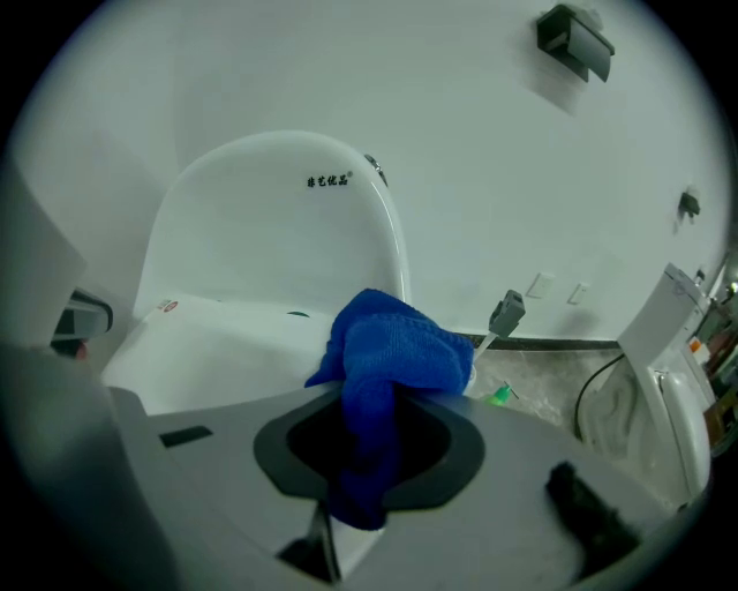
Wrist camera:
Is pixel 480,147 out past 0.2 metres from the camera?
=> yes
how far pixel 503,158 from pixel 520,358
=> 0.810 metres
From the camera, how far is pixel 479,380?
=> 0.571 metres
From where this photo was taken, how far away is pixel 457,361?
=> 0.094 metres
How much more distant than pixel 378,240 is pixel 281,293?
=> 0.032 metres
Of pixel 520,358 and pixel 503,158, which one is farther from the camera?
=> pixel 520,358
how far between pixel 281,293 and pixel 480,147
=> 0.485 metres
